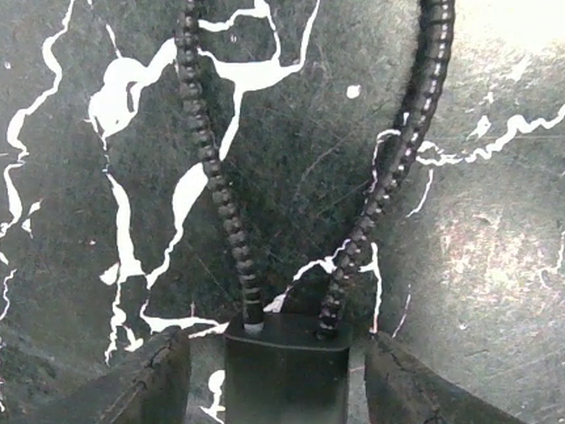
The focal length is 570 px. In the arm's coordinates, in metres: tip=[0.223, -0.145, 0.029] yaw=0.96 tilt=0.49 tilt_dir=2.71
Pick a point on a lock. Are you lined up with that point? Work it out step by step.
Lock: at (283, 365)
Going straight down, the gripper lands at: (274, 343)
Offset right in the picture ~ 0.003 m
Offset up in the picture ~ -0.004 m
Picture right, in the arm's axes = (cos(yaw), sin(yaw)) = (cos(0.96), sin(0.96)) = (0.574, 0.819)
Picture up, in the arm's axes = (-sin(yaw), cos(yaw)) = (-0.819, 0.574)
Move = offset right * picture right + offset up * picture up = 0.003 * (0.574, 0.819) + (-0.004) * (-0.819, 0.574) = (0.005, 0.000) m
New position = tip + move = (0.223, -0.145) + (0.005, 0.000) = (0.228, -0.145) m
Length of the move = sqrt(0.005**2 + 0.000**2) = 0.005 m
Lined up (within 0.02 m)? 0.005 < 0.02, so yes
